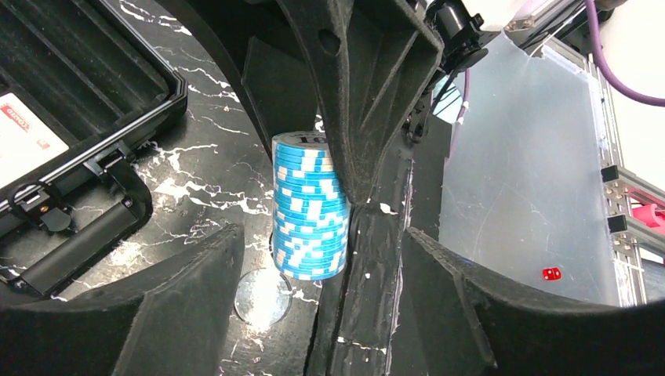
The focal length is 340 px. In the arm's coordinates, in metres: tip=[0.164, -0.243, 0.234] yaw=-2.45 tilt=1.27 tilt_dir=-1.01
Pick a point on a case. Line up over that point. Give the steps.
Case: pixel (93, 93)
Where the gripper would land: (311, 237)
Gap right in the image ≈ -0.153 m
Gap up in the image ≈ 0.160 m
Image right, in the arm's axes = (cos(yaw), sin(yaw)) = (cos(-2.45), sin(-2.45)) = (-0.770, -0.638)
Image up, in the arm's axes = (-sin(yaw), cos(yaw)) = (0.638, -0.770)
Move = gap right * image right + gap up * image up = -0.153 * (-0.770, -0.638) + 0.160 * (0.638, -0.770) = (0.220, -0.026) m
Goal = tip + move = (0.164, -0.243) + (0.220, -0.026) = (0.384, -0.269) m
Distance to move = sqrt(0.220^2 + (-0.026)^2) = 0.222 m
Lined up to begin with (within 0.02 m)? 0.222 >= 0.02, so no
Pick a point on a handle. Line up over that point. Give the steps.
Handle: pixel (79, 252)
Where the gripper would land: (311, 237)
Gap right in the image ≈ -0.132 m
Gap up in the image ≈ 0.015 m (measured parallel to the ground, though from here the point appears below the landing spot)
Image right, in the arm's axes = (cos(yaw), sin(yaw)) = (cos(-2.45), sin(-2.45)) = (-0.770, -0.638)
Image up, in the arm's axes = (-sin(yaw), cos(yaw)) = (0.638, -0.770)
Move = gap right * image right + gap up * image up = -0.132 * (-0.770, -0.638) + 0.015 * (0.638, -0.770) = (0.111, 0.073) m
Goal = tip + move = (0.164, -0.243) + (0.111, 0.073) = (0.275, -0.170) m
Distance to move = sqrt(0.111^2 + 0.073^2) = 0.133 m
Lined up to begin with (within 0.02 m)? 0.133 >= 0.02, so no
